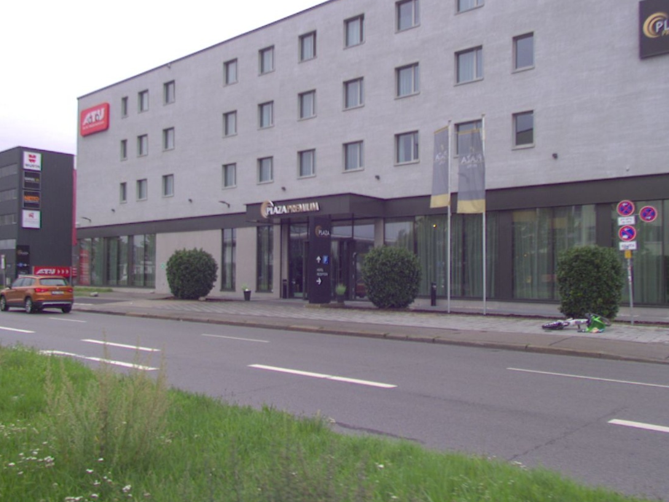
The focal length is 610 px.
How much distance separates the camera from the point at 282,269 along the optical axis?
3389 centimetres

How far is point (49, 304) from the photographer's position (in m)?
23.8

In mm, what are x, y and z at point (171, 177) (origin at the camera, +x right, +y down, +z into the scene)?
(-11065, -4822, 41187)

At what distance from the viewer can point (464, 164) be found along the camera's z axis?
2242 centimetres

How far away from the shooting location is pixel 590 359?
1272cm

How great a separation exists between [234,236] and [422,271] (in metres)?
16.3

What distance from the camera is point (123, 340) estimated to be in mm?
15011

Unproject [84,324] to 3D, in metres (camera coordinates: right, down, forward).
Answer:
(-8.55, 2.45, 20.63)

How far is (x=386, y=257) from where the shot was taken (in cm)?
2338

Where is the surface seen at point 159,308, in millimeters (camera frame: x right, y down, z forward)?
(-8128, 2605, 28150)

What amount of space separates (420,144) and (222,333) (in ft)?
47.8

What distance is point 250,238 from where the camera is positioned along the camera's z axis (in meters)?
35.6

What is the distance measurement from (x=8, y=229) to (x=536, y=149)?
157 feet

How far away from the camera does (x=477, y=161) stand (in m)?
22.1

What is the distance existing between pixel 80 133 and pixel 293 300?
2707cm

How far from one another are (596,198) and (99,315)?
2071cm

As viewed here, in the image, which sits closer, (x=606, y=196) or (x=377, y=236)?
(x=606, y=196)

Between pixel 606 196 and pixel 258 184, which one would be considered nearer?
pixel 606 196

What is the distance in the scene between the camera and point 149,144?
140ft

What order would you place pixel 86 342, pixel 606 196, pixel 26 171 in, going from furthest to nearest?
pixel 26 171 > pixel 606 196 > pixel 86 342

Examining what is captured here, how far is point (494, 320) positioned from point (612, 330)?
3887 millimetres

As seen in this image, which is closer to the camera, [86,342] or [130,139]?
[86,342]

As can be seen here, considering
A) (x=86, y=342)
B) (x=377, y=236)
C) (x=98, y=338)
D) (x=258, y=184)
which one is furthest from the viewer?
(x=258, y=184)
